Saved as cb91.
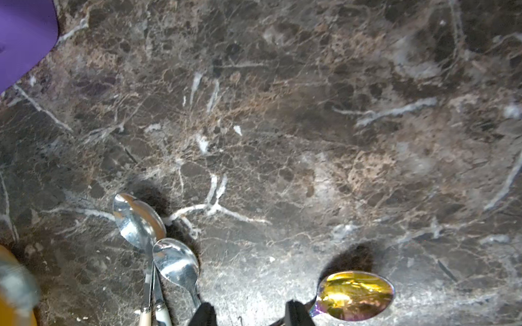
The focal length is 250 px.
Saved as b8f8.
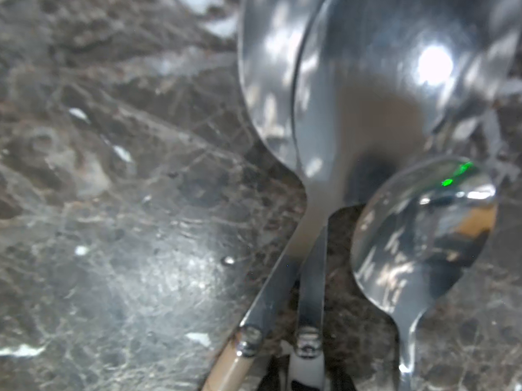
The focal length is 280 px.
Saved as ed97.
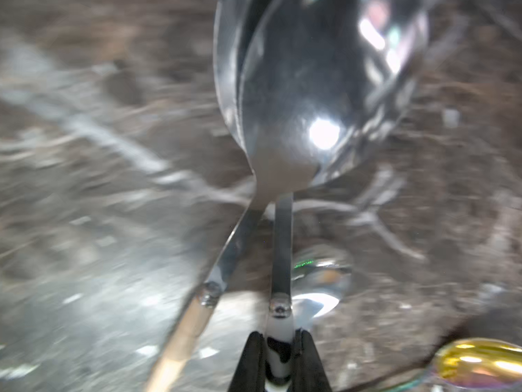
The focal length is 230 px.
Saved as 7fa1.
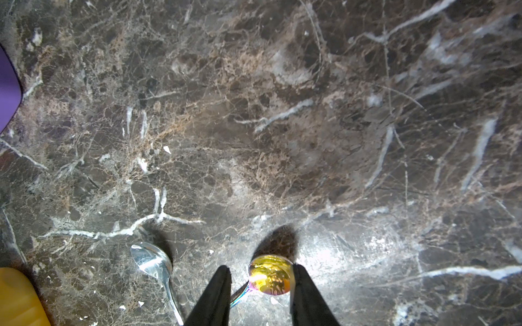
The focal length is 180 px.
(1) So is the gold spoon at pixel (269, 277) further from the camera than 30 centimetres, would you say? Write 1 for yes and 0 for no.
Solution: 0
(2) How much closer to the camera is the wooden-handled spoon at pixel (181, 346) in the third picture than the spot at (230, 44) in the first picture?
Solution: 6.6 centimetres
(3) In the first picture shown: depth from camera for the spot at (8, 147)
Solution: ~23.4 centimetres
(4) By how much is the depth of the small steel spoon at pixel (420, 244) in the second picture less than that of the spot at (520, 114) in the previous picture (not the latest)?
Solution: 4.1 centimetres
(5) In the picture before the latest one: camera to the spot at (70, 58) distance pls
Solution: ~9.3 centimetres
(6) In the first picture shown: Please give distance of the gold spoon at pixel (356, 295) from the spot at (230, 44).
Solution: ~18.5 centimetres
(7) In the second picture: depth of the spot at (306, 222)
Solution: ~7.6 centimetres
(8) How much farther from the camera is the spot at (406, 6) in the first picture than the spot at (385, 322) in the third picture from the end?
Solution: 7.9 centimetres
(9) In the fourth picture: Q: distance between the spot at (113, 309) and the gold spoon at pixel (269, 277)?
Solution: ~20.2 centimetres
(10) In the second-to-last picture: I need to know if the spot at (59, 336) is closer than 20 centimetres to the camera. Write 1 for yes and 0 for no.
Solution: 1
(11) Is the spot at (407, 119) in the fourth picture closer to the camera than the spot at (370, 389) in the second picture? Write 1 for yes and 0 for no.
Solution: 0
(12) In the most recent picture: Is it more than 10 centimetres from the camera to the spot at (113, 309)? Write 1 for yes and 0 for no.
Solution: 1
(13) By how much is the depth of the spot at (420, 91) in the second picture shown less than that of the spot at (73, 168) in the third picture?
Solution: 3.5 centimetres
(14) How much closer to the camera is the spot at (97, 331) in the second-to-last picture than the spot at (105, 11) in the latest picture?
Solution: 4.9 centimetres
